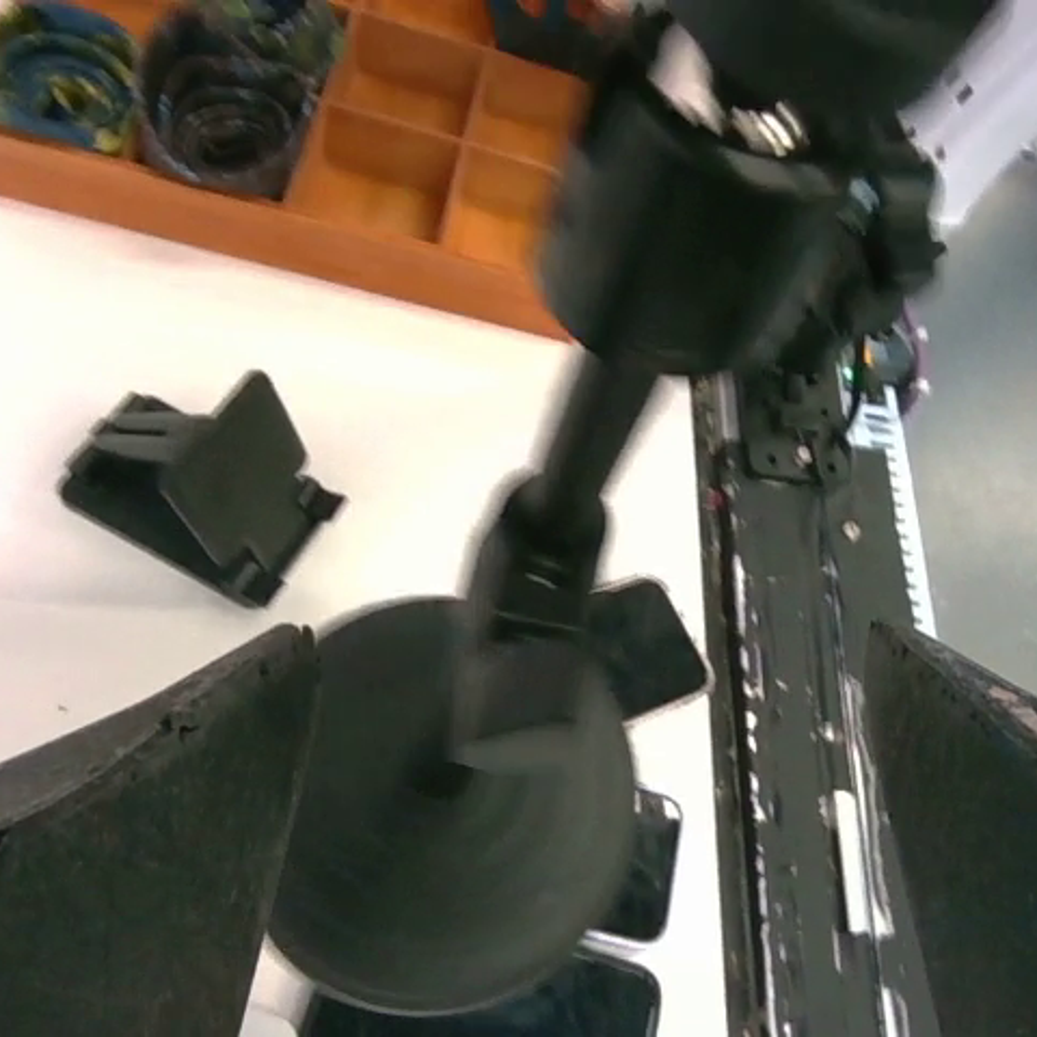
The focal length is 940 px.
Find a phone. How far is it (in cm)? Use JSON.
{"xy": [640, 912], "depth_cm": 43.9}
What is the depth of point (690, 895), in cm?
45.8
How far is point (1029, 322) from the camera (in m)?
0.70
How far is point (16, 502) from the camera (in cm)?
44.5
